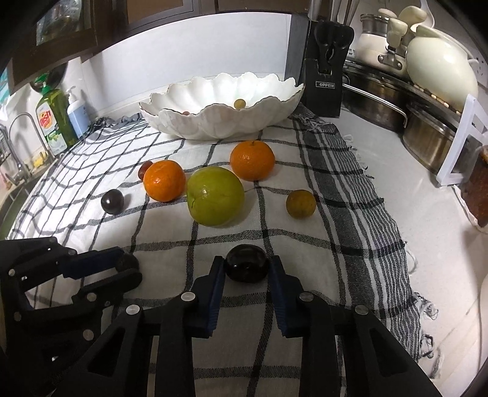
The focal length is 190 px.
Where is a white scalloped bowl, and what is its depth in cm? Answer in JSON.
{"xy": [271, 100], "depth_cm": 18.8}
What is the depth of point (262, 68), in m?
0.390
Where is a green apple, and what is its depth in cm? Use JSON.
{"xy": [214, 191], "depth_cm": 13.2}
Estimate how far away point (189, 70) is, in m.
0.373
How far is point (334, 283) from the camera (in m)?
0.118
